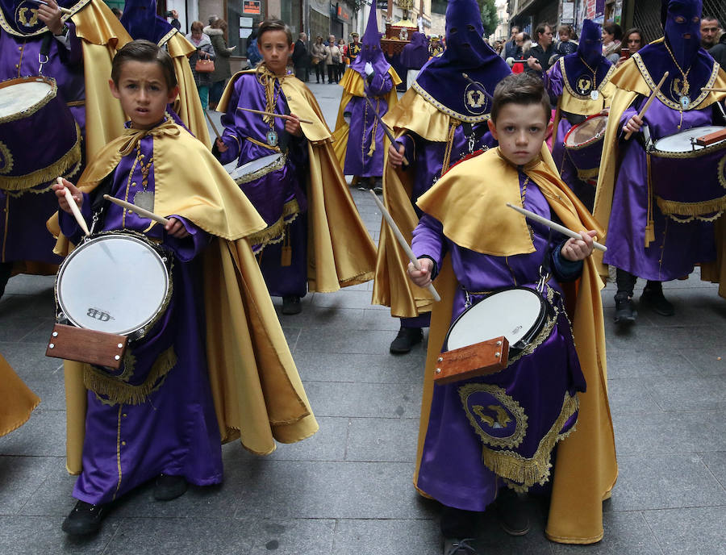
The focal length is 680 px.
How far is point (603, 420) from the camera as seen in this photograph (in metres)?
2.39

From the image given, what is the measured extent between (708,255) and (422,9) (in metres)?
60.8

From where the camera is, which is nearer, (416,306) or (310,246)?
(416,306)

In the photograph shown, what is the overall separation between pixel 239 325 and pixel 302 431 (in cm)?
51

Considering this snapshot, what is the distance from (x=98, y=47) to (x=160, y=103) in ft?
5.47

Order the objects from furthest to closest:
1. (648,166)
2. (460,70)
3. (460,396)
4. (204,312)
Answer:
1. (648,166)
2. (460,70)
3. (204,312)
4. (460,396)

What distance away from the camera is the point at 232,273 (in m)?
2.47

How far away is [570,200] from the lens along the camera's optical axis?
2.26 meters

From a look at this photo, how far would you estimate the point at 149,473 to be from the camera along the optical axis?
2578 mm

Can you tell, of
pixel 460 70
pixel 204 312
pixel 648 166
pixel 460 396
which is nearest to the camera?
pixel 460 396

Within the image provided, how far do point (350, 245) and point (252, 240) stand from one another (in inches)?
29.3

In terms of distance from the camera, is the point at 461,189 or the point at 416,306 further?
the point at 416,306

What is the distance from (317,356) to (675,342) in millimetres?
2160

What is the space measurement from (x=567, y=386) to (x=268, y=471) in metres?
1.28

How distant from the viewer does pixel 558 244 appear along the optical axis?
2230 millimetres

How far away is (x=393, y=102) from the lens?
25.8 feet

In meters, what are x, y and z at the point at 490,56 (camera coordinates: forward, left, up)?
(3.49, -0.65, 1.13)

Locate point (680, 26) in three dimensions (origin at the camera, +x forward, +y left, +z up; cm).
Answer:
(402, -186, 147)

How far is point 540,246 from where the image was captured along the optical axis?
220 cm

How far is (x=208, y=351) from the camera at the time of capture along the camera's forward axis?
2.66 metres

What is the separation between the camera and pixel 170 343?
8.07 ft

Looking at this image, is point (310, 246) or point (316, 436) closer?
point (316, 436)

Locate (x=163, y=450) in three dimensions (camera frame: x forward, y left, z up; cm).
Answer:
(260, 76, -66)
